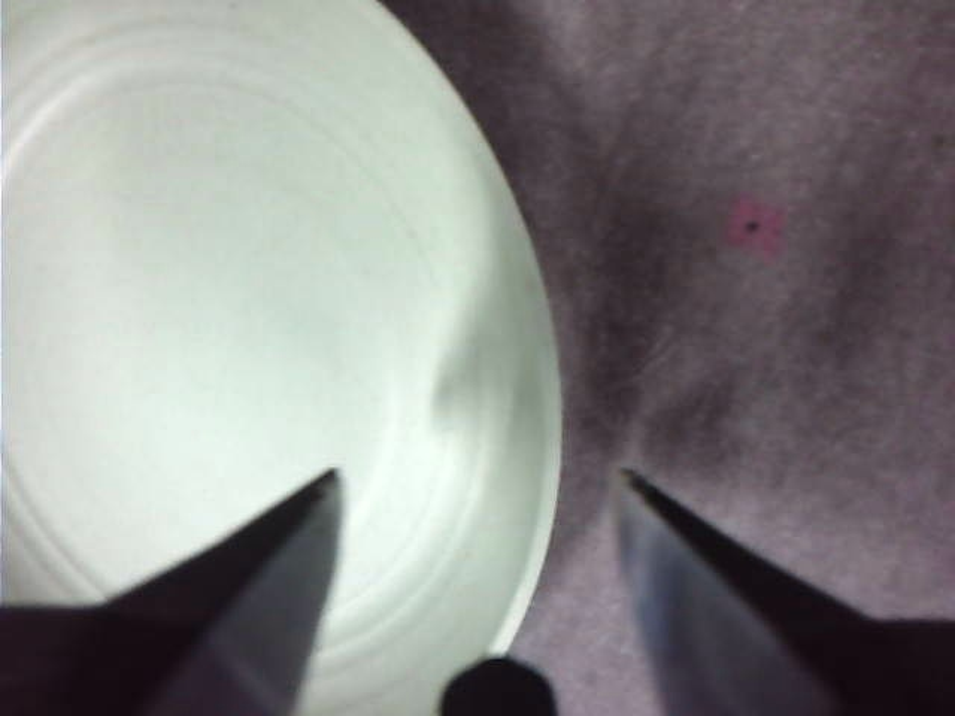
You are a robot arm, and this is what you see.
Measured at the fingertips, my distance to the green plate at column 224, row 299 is 9.4 centimeters.
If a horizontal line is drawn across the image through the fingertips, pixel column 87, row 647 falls below it.
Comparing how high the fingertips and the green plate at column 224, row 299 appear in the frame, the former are lower.
